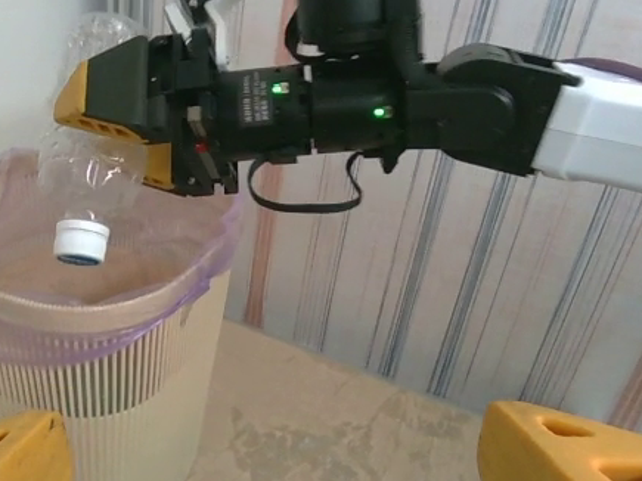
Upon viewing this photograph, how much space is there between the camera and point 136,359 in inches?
15.48

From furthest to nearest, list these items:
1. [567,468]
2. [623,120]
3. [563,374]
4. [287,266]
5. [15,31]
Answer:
[287,266], [563,374], [15,31], [623,120], [567,468]

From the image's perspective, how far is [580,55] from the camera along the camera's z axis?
25.13 inches

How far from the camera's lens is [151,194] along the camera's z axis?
0.56 meters

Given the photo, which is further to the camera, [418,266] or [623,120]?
[418,266]

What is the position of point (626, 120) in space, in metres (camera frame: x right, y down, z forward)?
(0.156, -0.062, 0.307)

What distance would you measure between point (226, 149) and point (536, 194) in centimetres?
48.3

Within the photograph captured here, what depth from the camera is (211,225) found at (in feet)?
1.79

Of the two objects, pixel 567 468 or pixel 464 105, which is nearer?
pixel 567 468

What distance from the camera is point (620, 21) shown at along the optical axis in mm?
615

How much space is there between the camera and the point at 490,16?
652 millimetres

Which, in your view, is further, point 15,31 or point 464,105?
point 15,31

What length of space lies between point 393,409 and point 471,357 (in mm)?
143

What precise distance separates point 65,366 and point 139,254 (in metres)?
0.24

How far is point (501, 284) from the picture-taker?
76.7 cm

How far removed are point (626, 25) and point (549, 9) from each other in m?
0.08

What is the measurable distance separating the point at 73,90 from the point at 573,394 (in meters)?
0.73

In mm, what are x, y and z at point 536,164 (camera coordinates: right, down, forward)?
(116, -41, 322)

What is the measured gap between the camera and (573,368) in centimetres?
77.9

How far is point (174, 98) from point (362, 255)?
0.53m

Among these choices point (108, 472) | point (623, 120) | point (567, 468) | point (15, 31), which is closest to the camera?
point (567, 468)

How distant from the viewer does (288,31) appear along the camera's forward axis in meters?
0.35

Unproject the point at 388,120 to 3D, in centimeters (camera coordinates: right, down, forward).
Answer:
(3.8, -6.8, 32.8)
